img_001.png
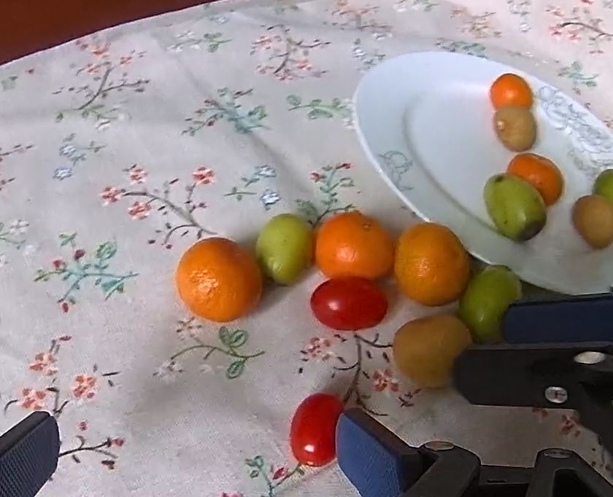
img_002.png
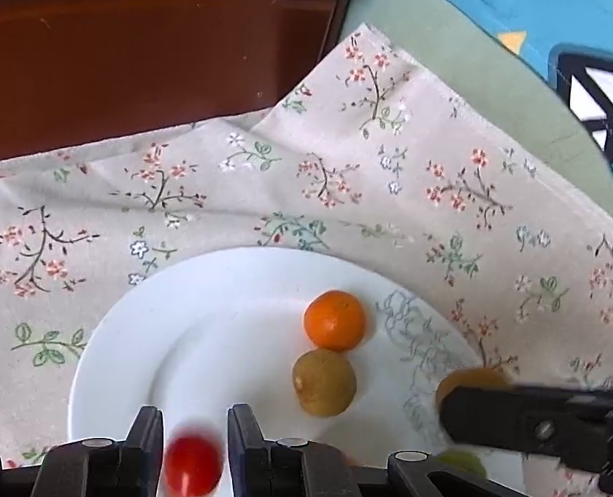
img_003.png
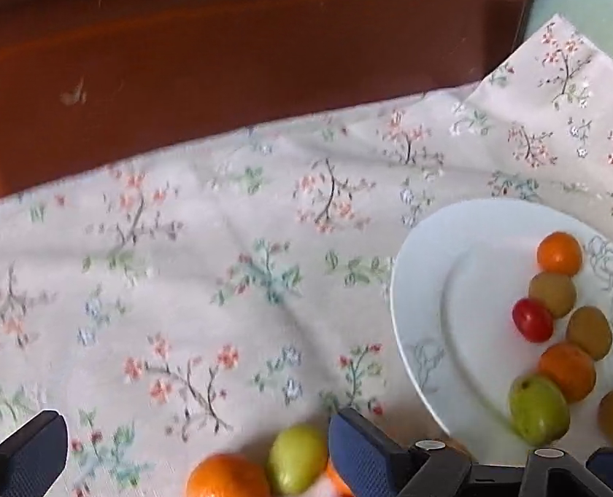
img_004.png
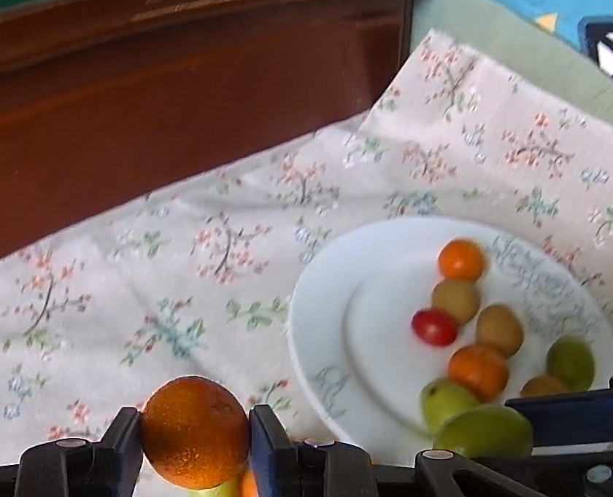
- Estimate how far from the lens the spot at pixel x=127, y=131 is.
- 32.8 cm
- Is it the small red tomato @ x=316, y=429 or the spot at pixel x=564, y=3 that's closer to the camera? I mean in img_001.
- the small red tomato @ x=316, y=429
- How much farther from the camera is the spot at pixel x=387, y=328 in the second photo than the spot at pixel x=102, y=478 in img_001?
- 11.6 cm
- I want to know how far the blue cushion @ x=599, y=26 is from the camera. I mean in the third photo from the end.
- 26.2 cm
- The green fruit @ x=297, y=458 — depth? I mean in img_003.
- 20.5 cm
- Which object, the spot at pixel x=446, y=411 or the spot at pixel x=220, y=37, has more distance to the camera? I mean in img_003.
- the spot at pixel x=220, y=37
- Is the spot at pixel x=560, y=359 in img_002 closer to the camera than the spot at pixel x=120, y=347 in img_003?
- no
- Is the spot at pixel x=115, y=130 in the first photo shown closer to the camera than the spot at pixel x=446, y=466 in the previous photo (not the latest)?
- no
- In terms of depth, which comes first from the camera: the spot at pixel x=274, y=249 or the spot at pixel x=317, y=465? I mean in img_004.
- the spot at pixel x=317, y=465
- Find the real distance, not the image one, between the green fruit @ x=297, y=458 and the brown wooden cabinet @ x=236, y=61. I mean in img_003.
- 22.8 cm
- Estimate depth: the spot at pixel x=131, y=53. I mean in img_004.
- 29.7 cm
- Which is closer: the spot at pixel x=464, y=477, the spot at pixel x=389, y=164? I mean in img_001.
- the spot at pixel x=464, y=477
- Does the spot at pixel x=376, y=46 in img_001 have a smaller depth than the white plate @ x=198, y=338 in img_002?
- no
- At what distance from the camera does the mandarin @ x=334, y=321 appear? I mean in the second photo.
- 24.5 cm
